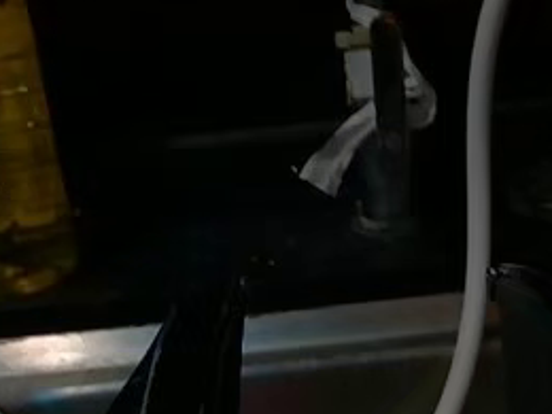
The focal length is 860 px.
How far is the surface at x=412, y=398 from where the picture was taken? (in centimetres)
Approximately 40.4 centimetres.
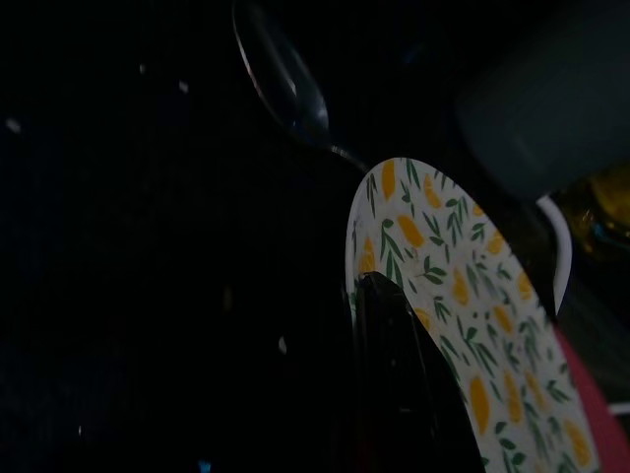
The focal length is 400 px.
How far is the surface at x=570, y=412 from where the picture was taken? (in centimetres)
Approximately 18.1 centimetres.
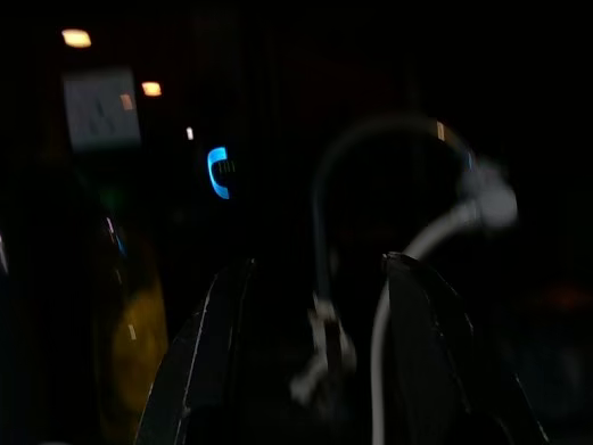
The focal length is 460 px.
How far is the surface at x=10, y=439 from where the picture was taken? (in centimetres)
Approximately 43.1 centimetres.
